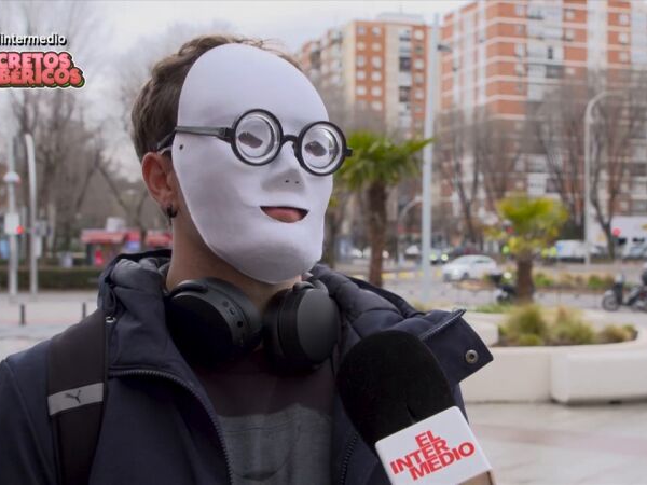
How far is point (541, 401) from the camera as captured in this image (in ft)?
30.7

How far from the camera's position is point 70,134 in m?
33.0

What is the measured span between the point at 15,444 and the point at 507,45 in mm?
71203

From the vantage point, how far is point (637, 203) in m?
60.3

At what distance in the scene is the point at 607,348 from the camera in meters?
9.85

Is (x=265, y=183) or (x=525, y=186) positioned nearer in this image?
(x=265, y=183)

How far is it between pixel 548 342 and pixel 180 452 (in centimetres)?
957

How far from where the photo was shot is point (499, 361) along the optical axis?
30.3ft

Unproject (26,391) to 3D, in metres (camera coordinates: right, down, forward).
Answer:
(-0.47, 0.24, 1.32)

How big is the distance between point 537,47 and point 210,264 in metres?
72.7

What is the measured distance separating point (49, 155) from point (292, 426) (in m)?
34.8

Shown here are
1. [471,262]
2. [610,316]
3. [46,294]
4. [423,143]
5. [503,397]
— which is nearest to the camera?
[503,397]

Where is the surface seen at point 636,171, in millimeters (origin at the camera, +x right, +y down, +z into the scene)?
(20759, -4684, 53426)

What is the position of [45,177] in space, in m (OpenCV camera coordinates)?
(-11.94, -2.81, 35.94)

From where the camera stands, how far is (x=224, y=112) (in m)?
1.60

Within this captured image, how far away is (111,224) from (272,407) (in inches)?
1745

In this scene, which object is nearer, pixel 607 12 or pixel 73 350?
pixel 73 350

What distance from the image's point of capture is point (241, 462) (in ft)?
4.77

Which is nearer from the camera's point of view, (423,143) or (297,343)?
(297,343)

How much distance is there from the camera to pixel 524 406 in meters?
9.09

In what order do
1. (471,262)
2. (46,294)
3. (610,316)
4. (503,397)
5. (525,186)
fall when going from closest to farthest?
1. (503,397)
2. (610,316)
3. (46,294)
4. (471,262)
5. (525,186)

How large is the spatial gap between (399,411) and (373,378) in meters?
0.09

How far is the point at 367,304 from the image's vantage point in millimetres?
1689
